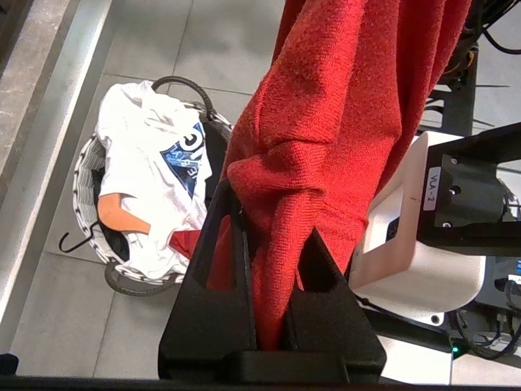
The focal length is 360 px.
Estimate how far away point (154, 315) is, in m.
0.977
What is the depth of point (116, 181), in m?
0.706
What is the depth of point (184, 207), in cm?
68.8
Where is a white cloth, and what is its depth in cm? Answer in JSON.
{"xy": [150, 134], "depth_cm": 71.9}
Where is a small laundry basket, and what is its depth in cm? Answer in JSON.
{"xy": [109, 243], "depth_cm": 71.3}
